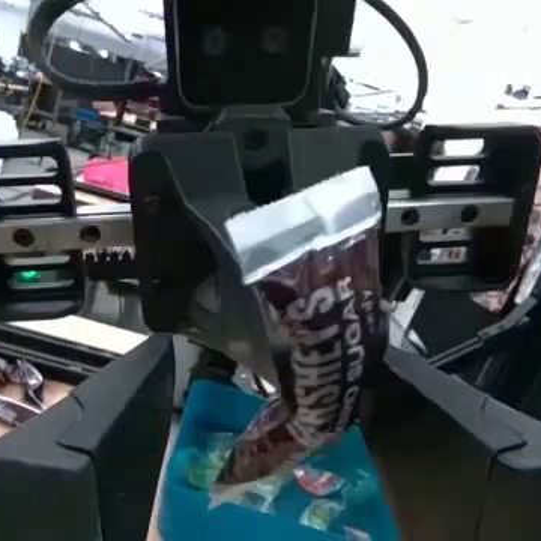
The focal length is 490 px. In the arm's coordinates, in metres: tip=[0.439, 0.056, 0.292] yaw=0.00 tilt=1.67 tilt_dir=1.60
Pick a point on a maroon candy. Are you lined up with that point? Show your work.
Maroon candy: at (319, 338)
Going straight down, the gripper lands: below the image
Offset right in the image: about 0.001 m
Offset up in the image: about -0.029 m (as if seen from straight overhead; perspective puts the point's pixel above the landing spot)
Image right, in the arm's axes = (cos(yaw), sin(yaw)) = (cos(0.00), sin(0.00)) = (1.000, 0.000)
Image up, in the arm's axes = (-sin(yaw), cos(yaw)) = (0.000, 1.000)
Move = offset right * image right + offset up * image up = 0.001 * (1.000, 0.000) + (-0.029) * (0.000, 1.000) = (0.001, -0.029) m
Target = tip + move = (0.439, 0.056) + (0.001, -0.029) = (0.440, 0.027) m
Length of the move = sqrt(0.001^2 + (-0.029)^2) = 0.029 m
Lined up (within 0.02 m)? 0.029 >= 0.02, so no
